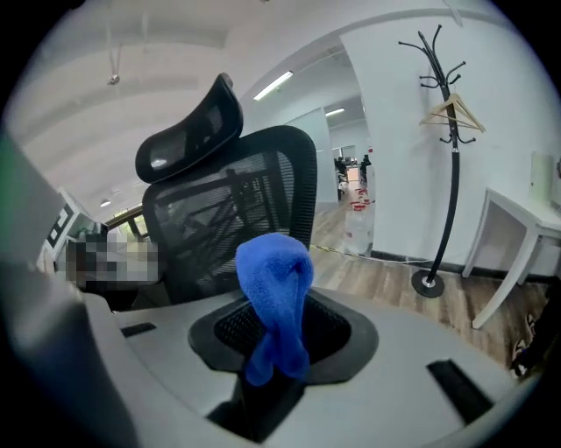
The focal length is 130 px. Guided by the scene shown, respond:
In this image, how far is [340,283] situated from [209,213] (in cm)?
115.6

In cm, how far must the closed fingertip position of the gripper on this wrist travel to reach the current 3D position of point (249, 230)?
16.5

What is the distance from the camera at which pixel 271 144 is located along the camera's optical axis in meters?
0.196

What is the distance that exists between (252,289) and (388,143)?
4.103 ft

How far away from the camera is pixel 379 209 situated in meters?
1.026

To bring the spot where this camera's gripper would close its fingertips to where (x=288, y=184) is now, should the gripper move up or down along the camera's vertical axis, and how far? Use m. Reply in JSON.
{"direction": "up", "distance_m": 0.116}

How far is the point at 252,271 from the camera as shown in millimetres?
72

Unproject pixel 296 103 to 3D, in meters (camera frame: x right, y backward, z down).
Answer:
(0.333, -2.694, -3.040)

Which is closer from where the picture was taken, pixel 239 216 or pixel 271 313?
pixel 271 313

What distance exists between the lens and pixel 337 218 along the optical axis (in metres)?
2.319

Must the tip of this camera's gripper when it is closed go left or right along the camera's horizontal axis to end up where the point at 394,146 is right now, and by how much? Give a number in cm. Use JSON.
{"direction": "right", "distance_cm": 83.7}

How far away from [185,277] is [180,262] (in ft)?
0.150

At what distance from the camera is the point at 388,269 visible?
100.5 cm

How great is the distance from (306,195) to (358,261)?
1337mm

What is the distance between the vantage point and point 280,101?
2.757 meters

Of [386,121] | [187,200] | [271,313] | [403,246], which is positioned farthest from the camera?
[403,246]

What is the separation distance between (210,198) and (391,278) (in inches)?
53.91

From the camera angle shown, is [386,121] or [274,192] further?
[386,121]

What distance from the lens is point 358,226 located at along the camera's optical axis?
123.6 cm

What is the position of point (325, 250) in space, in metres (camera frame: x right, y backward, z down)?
(0.504, -1.534, 0.334)

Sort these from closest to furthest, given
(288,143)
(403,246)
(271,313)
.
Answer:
(271,313) → (288,143) → (403,246)

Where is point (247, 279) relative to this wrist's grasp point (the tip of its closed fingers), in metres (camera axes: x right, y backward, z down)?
(-0.014, 0.035, -0.020)

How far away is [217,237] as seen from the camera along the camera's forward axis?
0.279 meters

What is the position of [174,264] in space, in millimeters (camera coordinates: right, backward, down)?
(-313, -311, 121)

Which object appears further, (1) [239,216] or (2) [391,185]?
(2) [391,185]

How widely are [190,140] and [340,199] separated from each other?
3.593 metres

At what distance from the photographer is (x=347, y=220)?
4.372 ft
